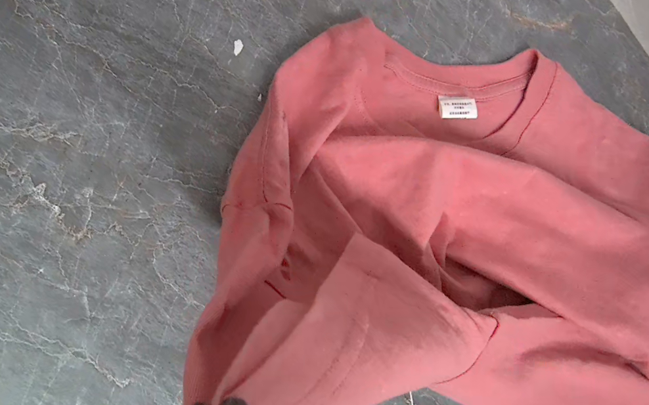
**Question:** I'm trying to tell which is farther from the camera, the point at (403, 138) or the point at (255, 182).
**Answer:** the point at (403, 138)

**Question:** i need the depth for the point at (117, 240)
**Answer:** about 9.1 inches

**Question:** Say whether the point at (121, 403) is located less than 16 inches from the camera that shot this.
**Answer:** yes

**Question:** How far into the scene is the point at (66, 373), counting from the camera?
**Answer:** about 8.4 inches

**Question:** What distance is the point at (46, 20) from the camera at?
**Answer:** about 8.6 inches

**Question:** Estimate the real-world distance between the point at (66, 373) and the point at (46, 20).
**Answer:** about 7.3 inches

**Question:** Estimate depth: the point at (110, 264).
**Answer:** about 9.0 inches

